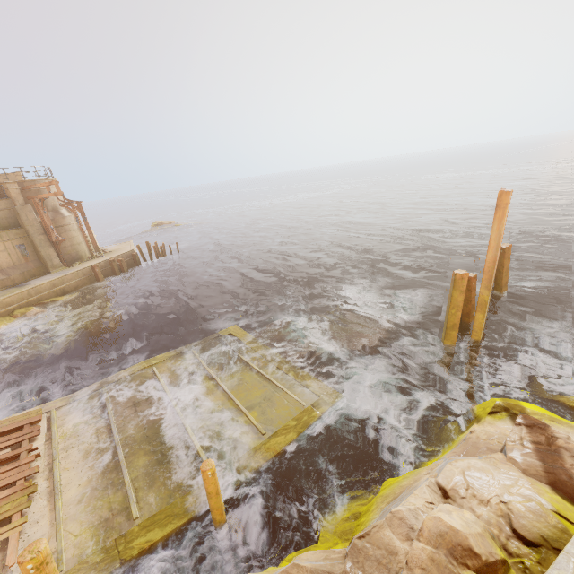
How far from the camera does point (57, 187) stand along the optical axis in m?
21.0

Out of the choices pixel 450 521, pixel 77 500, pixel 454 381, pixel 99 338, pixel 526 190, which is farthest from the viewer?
pixel 526 190

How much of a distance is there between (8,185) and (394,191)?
61.6m

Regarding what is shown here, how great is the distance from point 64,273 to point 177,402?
64.3ft

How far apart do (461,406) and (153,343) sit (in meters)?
13.9

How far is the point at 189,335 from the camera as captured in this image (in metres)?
15.4

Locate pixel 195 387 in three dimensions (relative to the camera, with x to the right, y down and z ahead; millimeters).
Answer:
(-3251, 3536, 10148)

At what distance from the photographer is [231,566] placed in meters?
6.01

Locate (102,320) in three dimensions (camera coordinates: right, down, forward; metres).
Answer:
(-11.34, 2.07, 17.66)

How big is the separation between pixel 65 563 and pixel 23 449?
405 centimetres

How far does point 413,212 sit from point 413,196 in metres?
15.2

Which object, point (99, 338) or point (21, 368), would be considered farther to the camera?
point (99, 338)

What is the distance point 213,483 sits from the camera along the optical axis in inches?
215

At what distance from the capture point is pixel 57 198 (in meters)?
24.2

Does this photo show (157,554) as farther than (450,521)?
Yes

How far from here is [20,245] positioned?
21.4 m

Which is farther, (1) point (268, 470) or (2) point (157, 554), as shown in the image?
(1) point (268, 470)

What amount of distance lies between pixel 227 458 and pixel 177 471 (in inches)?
48.7

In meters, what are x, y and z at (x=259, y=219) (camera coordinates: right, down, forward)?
(-4.91, -12.17, 51.56)

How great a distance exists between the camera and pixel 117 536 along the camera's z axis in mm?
5809

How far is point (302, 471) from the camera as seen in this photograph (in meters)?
7.69

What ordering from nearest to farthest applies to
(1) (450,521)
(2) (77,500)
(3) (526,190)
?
(1) (450,521) → (2) (77,500) → (3) (526,190)

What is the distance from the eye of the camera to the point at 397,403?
30.7 feet
